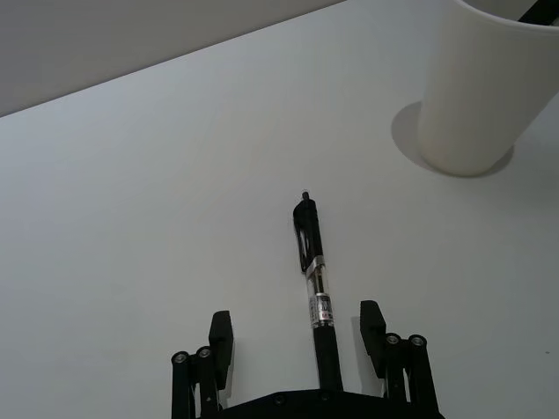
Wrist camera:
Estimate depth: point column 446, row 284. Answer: Approx. 7.8 in.
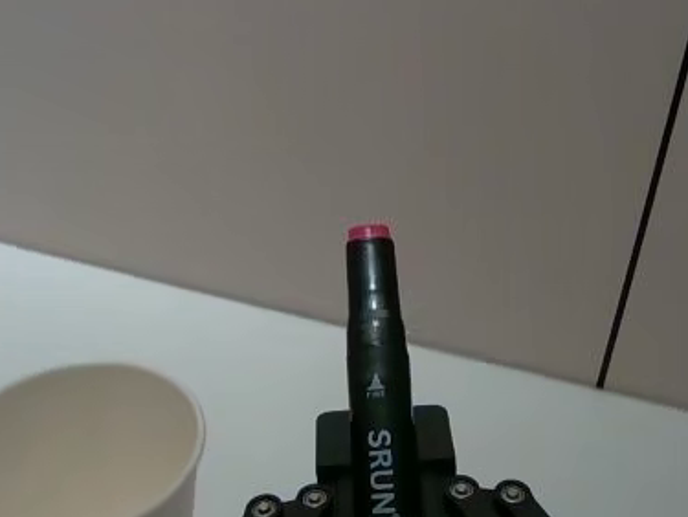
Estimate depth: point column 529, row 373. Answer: Approx. 18.9 in.
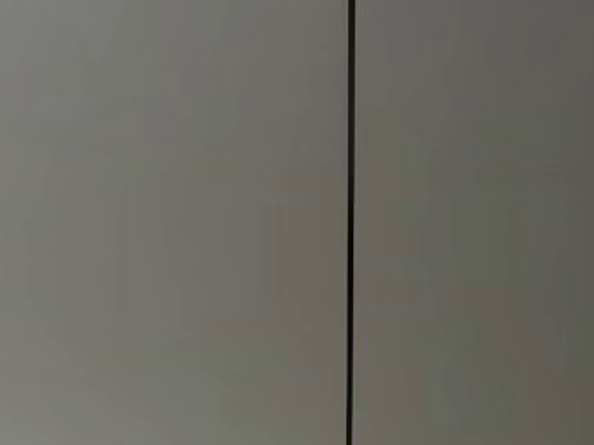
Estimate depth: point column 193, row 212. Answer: Approx. 18.5 in.
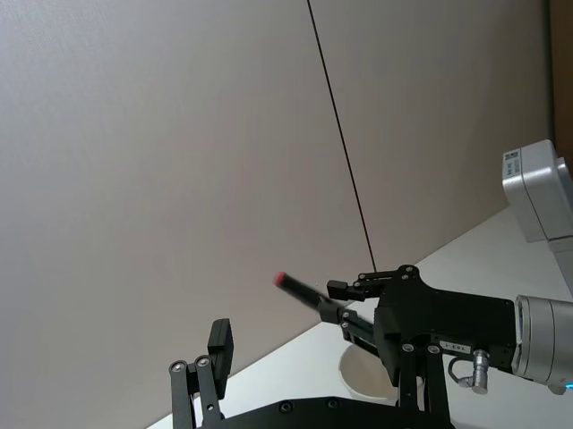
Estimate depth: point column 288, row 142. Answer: Approx. 20.8 in.
